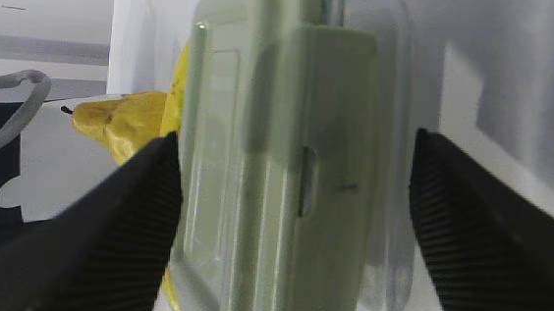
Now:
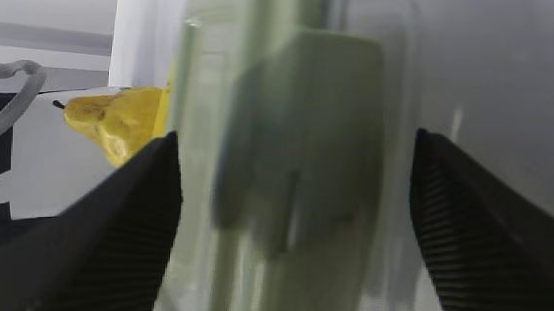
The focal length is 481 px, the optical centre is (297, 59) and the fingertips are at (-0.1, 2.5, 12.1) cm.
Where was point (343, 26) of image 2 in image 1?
[341, 22]
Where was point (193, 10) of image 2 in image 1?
[203, 13]
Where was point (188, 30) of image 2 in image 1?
[199, 32]
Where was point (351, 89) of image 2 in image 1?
[349, 76]
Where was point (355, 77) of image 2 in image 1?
[353, 66]
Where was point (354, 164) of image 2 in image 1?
[355, 142]
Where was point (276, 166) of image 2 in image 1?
[291, 143]
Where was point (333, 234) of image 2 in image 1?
[340, 202]
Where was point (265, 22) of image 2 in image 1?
[274, 21]
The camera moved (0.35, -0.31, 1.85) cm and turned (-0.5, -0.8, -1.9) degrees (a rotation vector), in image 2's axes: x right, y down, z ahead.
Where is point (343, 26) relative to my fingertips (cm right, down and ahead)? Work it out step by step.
Same point in image 1: (341, 22)
Lens distortion: small
Without the rotation = (341, 22) rotated by (0.5, 0.8, 1.9) degrees = (349, 19)
Disparity in y = 19 - 26 = -7 px, too small to triangulate
Depth ≈ 11.9 cm
Right of the camera = (x - centre x) * depth / focal length = (343 - 297) * 11.9 / 481 = 1.1 cm
Down from the camera = (y - centre y) * depth / focal length = (26 - 59) * 11.9 / 481 = -0.8 cm
Offset = (right, down, depth) - fingertips = (1.1, -0.8, 11.9) - (-0.1, 2.5, 12.1) = (1.2, -3.3, -0.2) cm
Between the fingers? no
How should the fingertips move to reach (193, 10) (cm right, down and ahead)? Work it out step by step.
Same point in image 1: (203, 13)
Lens distortion: small, but the shift is too small to rely on once the turn is undone
Depth ≈ 17.8 cm
Right of the camera = (x - centre x) * depth / focal length = (193 - 297) * 17.8 / 481 = -3.8 cm
Down from the camera = (y - centre y) * depth / focal length = (10 - 59) * 17.8 / 481 = -1.8 cm
Offset = (right, down, depth) - fingertips = (-3.8, -1.8, 17.8) - (-0.1, 2.5, 12.1) = (-3.7, -4.3, 5.7) cm
Between the fingers? no
